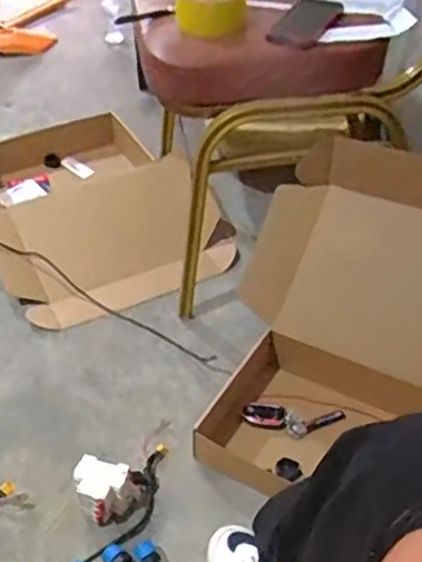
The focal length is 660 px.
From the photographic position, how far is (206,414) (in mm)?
1078

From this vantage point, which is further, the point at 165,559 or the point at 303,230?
the point at 303,230

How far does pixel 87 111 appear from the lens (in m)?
1.834

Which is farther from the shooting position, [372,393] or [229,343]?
[229,343]

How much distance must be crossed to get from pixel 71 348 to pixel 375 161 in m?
0.621

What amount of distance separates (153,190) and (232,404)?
1.985 feet

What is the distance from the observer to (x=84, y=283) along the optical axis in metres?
1.392

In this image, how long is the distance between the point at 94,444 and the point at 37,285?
41.3 centimetres

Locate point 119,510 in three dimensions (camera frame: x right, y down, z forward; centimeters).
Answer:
(-13.9, 34.9, 94.6)

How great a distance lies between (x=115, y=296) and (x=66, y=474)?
445 mm

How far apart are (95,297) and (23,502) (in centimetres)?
49.4

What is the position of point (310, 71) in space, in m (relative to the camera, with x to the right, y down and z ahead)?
(0.146, -0.304, 1.105)

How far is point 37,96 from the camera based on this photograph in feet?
6.517

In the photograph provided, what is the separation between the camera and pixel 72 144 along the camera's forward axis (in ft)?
5.660

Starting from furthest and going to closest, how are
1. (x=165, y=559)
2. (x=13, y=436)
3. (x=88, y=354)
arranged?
(x=88, y=354) → (x=13, y=436) → (x=165, y=559)

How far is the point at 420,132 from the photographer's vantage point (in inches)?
62.39

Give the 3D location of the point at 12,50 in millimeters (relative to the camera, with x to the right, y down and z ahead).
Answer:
(-618, -684, 2179)

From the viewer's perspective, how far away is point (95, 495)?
901 millimetres

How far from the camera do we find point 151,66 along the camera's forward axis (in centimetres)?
110.9

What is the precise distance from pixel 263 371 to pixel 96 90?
3.700 feet

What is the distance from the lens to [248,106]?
1130mm

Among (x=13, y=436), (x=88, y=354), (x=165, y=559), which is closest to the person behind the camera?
(x=165, y=559)

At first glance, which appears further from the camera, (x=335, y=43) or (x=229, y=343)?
(x=229, y=343)
